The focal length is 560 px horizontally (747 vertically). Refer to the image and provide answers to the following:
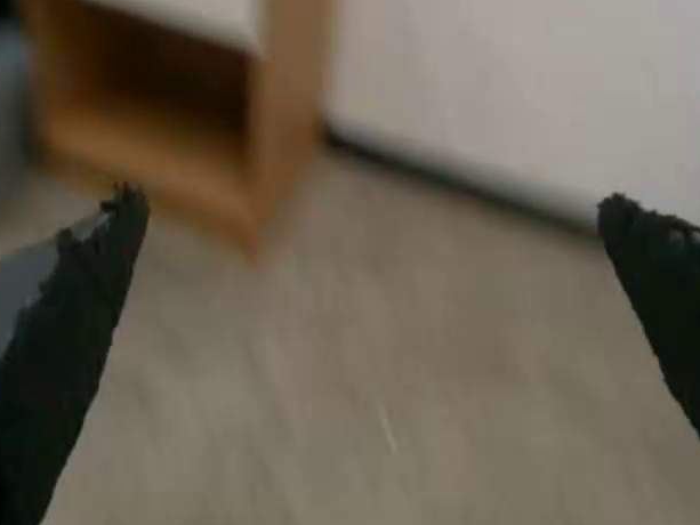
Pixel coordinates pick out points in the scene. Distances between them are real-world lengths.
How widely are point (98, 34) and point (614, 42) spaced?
2.842 feet

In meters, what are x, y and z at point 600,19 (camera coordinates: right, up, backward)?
(0.402, 0.294, -0.885)

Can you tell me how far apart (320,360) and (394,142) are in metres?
0.436

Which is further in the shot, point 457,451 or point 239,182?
point 239,182

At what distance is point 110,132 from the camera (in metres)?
0.912

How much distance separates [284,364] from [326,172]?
1.286 ft

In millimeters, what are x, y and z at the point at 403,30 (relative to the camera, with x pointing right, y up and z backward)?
(95, 313, -979)

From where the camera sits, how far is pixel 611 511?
677 mm

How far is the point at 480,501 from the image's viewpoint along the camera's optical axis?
0.657 meters

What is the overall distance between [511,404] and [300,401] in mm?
281

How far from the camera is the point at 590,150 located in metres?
0.973

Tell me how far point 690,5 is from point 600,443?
1.705ft

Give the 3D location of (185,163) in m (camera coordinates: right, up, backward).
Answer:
(-0.268, 0.121, -0.886)

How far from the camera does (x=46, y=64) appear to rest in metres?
0.836

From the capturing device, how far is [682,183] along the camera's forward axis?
0.953 metres

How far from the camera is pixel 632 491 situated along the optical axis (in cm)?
70.0

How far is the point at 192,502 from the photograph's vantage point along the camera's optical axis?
0.602 meters

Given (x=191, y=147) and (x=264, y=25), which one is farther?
(x=191, y=147)

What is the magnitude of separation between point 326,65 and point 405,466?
0.573 meters

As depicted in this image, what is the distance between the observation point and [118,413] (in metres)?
0.655
